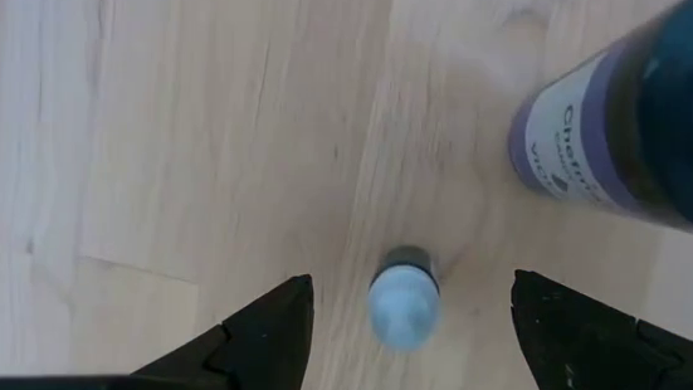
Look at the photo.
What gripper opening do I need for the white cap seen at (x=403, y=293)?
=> approximately 1.5 cm
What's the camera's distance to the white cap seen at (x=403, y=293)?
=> approximately 8.9 cm
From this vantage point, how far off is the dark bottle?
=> approximately 5.0 cm
